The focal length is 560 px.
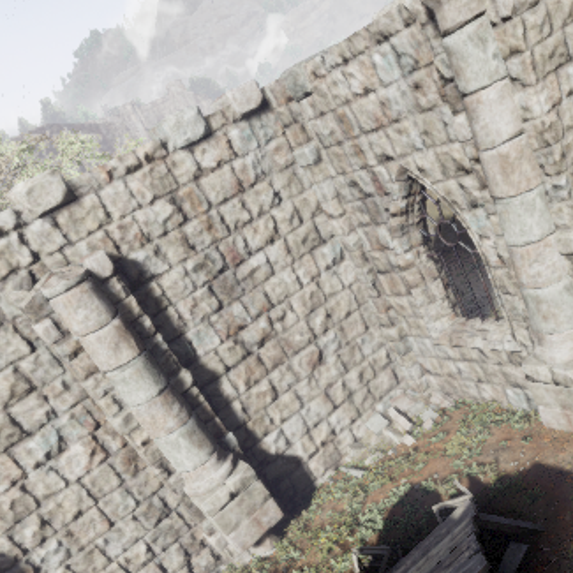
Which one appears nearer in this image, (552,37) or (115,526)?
(552,37)

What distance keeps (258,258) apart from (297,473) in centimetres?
406

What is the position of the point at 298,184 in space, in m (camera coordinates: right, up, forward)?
(0.30, 1.71, 10.56)

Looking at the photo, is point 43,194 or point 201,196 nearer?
point 43,194

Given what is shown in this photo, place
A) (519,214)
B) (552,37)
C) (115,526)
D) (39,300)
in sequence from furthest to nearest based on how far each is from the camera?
(115,526), (39,300), (519,214), (552,37)

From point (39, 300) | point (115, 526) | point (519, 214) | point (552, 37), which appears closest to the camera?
point (552, 37)

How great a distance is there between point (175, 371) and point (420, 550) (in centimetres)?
467

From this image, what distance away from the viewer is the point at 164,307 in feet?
31.0

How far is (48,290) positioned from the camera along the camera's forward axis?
27.2 feet

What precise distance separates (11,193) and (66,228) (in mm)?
743

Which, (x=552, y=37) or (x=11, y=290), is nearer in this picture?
(x=552, y=37)

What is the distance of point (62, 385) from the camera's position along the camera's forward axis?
345 inches

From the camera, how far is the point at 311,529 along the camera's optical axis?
9.62 metres

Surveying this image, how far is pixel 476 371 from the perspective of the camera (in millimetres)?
9945

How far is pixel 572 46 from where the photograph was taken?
639cm

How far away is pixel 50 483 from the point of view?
8.63 meters

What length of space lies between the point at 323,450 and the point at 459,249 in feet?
36.1

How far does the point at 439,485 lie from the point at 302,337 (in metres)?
3.70

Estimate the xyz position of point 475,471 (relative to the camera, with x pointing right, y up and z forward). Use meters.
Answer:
(3.11, -3.04, 8.62)

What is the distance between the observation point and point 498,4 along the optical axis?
6.03 m

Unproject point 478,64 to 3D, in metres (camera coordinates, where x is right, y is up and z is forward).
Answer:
(2.10, 2.34, 6.33)

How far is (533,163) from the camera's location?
6550 mm

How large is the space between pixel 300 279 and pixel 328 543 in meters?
4.70
